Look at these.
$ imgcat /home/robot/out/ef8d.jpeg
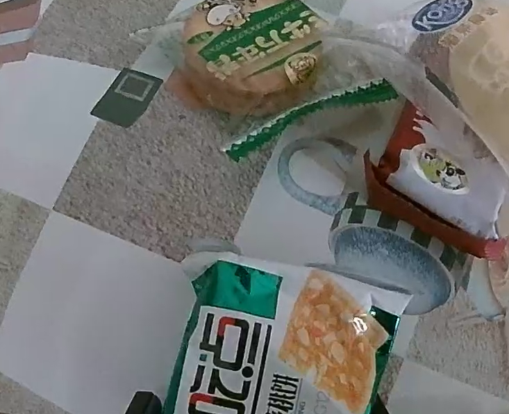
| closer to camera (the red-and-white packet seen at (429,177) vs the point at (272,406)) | the point at (272,406) |
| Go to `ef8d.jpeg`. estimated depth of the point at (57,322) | 13.0 centimeters |
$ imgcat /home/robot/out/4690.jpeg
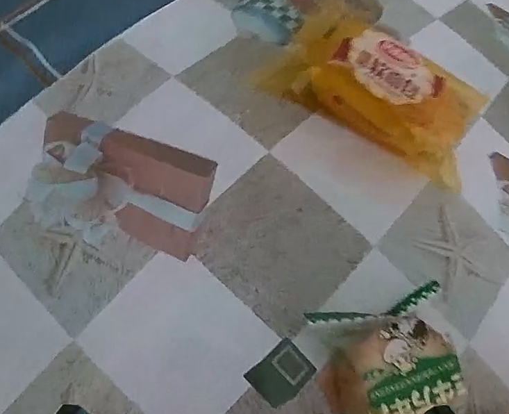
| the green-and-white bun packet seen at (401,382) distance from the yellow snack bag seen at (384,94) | 12.3 centimeters |
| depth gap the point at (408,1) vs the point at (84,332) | 11.4 centimeters |
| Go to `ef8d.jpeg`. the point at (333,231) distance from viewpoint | 14.0 centimeters |
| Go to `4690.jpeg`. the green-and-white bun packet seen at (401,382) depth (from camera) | 14.7 centimeters |
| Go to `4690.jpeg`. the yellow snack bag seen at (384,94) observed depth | 18.1 centimeters |
